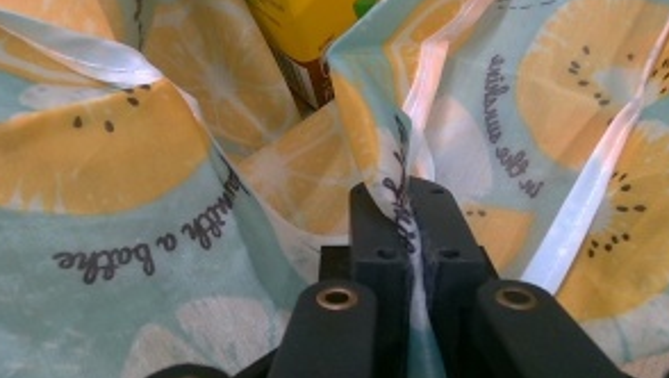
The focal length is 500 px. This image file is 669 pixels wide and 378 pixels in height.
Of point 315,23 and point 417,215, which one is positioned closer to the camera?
point 417,215

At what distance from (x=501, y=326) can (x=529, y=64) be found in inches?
3.05

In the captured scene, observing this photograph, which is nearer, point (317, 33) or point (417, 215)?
point (417, 215)

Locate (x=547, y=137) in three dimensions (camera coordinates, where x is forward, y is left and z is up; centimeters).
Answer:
(11.2, -4.9, 1.2)

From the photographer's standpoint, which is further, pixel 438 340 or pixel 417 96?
pixel 417 96

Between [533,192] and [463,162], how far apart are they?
0.055 ft

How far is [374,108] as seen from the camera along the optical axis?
0.101 m

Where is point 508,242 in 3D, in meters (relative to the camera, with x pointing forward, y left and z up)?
(0.102, -0.036, -0.011)

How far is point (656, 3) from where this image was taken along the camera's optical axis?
0.409 feet

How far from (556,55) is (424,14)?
0.034m

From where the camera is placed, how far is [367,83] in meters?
0.107

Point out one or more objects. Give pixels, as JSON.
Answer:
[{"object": "lemon-print cloth", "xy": [87, 146]}]

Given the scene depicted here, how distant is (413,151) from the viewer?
0.341 ft

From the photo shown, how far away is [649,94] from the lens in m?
0.114

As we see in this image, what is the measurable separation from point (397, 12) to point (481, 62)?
24 mm

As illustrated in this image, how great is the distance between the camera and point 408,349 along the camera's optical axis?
0.270ft

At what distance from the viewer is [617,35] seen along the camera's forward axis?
12.3 centimetres

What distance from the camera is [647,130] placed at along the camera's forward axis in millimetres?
108
